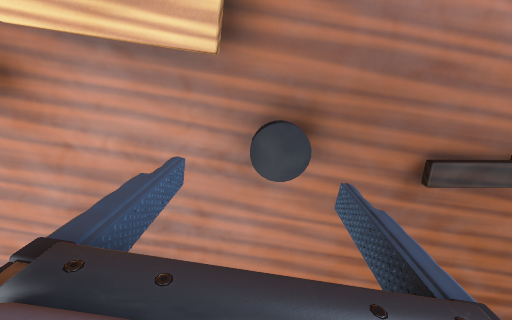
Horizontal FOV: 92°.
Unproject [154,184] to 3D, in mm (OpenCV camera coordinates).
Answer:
(-60, 14, 146)

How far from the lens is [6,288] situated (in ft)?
0.19

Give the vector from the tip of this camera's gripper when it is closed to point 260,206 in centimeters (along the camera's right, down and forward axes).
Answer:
(0.1, 3.4, 8.0)

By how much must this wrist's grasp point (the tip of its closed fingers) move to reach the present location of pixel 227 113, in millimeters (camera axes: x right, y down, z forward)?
(-34, -68, 49)

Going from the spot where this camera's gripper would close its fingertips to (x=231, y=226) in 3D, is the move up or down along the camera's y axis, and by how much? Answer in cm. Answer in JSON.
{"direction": "down", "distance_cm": 5.9}

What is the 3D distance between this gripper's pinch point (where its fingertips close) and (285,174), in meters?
0.03

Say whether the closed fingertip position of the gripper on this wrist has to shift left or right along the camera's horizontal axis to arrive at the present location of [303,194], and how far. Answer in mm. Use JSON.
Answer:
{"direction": "right", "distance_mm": 50}

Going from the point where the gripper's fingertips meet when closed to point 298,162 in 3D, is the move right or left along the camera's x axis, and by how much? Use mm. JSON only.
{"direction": "right", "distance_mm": 34}

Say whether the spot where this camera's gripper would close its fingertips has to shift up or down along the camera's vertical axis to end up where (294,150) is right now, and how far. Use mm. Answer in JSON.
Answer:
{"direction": "up", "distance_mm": 28}

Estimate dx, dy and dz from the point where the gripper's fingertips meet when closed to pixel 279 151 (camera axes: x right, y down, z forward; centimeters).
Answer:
(1.6, -2.7, 1.3)

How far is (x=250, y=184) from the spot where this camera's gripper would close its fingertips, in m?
0.07

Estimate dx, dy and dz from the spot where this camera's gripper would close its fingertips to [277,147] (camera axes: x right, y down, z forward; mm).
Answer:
(14, -31, 11)

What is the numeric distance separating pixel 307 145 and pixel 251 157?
5.1 centimetres

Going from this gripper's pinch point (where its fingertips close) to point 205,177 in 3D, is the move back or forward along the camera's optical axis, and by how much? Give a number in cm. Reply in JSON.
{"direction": "forward", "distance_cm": 7.0}

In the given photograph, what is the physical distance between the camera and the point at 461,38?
0.763 ft

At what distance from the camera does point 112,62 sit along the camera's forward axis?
242 mm

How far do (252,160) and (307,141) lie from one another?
52 mm

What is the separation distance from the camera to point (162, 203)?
163 mm

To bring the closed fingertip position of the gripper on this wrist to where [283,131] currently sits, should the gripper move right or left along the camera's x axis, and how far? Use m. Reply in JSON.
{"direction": "right", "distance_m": 0.019}

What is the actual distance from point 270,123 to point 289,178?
0.176 ft
